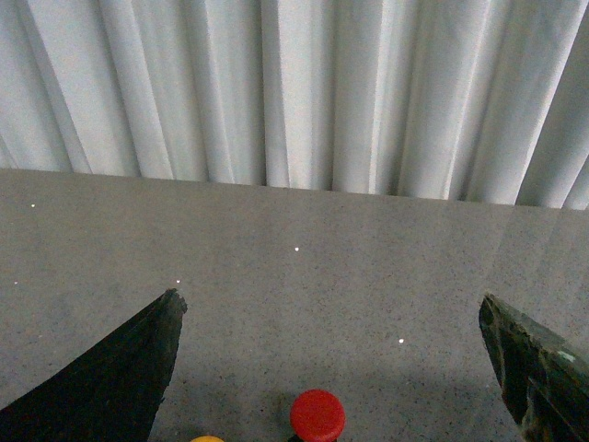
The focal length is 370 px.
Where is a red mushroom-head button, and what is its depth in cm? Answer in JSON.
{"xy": [317, 415], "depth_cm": 24.4}
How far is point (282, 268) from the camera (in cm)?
50.5
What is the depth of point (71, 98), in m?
0.676
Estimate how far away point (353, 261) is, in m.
0.518
